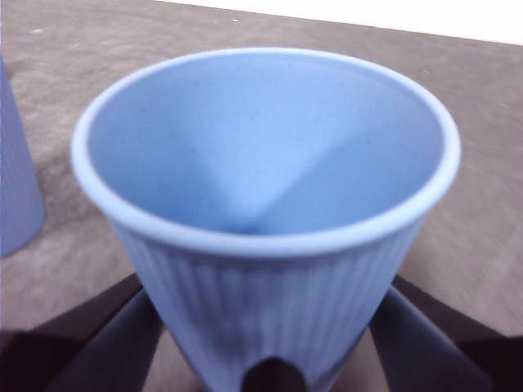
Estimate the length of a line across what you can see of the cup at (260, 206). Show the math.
True span ≈ 7.3 cm
Endpoints: (89, 106), (390, 283)
Apparent span = √((390 - 89)² + (283 - 106)²) = 349 px
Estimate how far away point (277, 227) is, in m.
0.129
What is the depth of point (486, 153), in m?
0.298
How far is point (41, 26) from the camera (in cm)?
50.2
